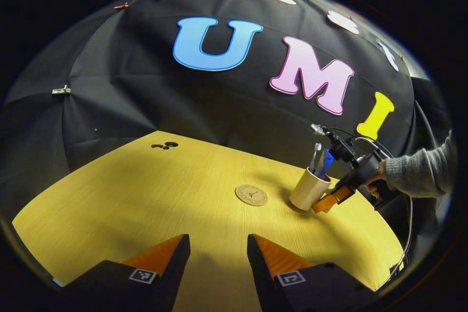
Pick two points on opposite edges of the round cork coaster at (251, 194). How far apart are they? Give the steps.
True size: about 9.4 cm
Edge pixels: (235, 189), (267, 201)
Size in pixels = sqrt((267 - 235)^2 + (201 - 189)^2) = 34 px
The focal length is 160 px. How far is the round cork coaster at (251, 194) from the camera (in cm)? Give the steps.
Distance = focal length * true size / size in pixels = 160 * 9.4 / 34 = 44.2 cm
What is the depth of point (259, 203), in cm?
38.4
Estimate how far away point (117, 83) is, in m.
0.448
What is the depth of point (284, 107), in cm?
53.4
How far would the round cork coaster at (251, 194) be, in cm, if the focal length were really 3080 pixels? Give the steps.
Distance = focal length * true size / size in pixels = 3080 * 9.4 / 34 = 851.5 cm
